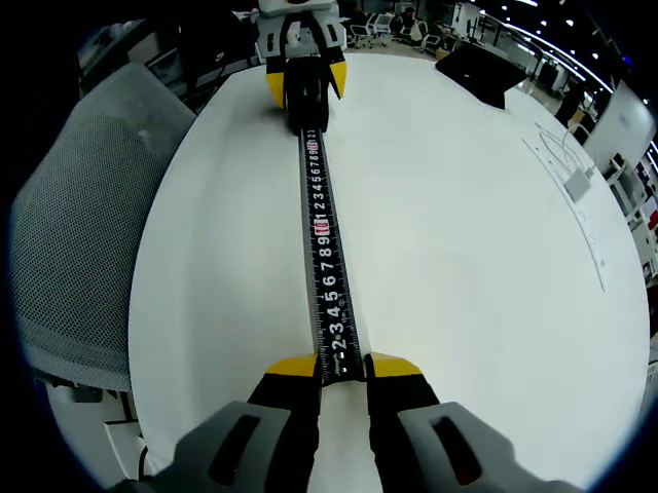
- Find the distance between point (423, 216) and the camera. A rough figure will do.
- About 17 cm.
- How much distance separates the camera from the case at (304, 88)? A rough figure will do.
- That's 17 cm.
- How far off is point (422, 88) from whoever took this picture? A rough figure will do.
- I'd say 30 cm.
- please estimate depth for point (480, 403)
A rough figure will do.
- About 10 cm.
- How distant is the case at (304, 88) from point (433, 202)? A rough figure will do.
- About 17 cm, straight-line.
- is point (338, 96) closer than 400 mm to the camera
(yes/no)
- yes
